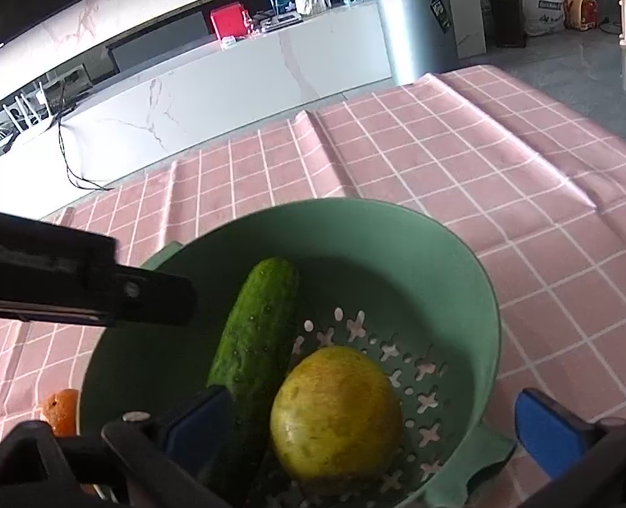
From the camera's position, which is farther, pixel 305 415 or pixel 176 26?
pixel 176 26

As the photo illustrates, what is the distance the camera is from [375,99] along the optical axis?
1.881ft

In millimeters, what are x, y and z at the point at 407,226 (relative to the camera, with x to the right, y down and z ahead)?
(48, -14, 243)

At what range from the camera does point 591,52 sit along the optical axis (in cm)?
157.5

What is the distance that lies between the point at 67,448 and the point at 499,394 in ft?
0.706

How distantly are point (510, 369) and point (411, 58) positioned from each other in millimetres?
1473

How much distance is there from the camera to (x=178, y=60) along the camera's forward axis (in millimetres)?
1665

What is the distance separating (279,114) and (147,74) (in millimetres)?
536

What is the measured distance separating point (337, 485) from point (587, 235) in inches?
9.47

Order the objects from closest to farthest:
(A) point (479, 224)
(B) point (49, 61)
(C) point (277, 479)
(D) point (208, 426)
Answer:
(D) point (208, 426), (C) point (277, 479), (A) point (479, 224), (B) point (49, 61)

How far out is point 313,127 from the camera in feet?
1.772

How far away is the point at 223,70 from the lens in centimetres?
162.2

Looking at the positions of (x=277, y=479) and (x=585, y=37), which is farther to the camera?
(x=585, y=37)

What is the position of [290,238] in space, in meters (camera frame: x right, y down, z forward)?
(-0.013, -0.009, 0.283)

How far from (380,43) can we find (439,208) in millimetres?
1505

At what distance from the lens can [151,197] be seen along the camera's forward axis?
543 mm

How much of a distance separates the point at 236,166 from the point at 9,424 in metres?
0.357

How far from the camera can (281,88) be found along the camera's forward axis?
170.4 centimetres

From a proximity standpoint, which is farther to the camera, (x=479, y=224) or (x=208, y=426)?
(x=479, y=224)

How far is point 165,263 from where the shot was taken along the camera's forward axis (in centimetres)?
27.0

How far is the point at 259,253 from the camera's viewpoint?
11.25 inches

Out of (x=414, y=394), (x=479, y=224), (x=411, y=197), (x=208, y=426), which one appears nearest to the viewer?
(x=208, y=426)

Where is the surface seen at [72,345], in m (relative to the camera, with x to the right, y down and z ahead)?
(-0.211, 0.075, 0.375)
